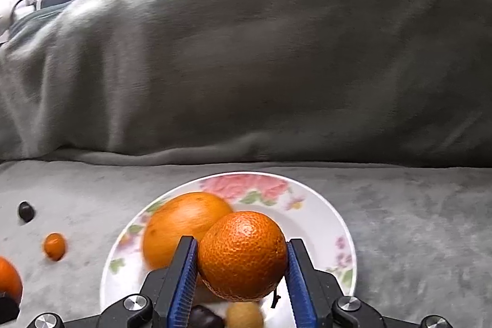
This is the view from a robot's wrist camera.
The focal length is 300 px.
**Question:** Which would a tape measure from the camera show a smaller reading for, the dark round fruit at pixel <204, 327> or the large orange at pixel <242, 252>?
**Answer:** the large orange

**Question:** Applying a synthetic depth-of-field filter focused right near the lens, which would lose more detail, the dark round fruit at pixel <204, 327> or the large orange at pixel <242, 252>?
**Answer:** the dark round fruit

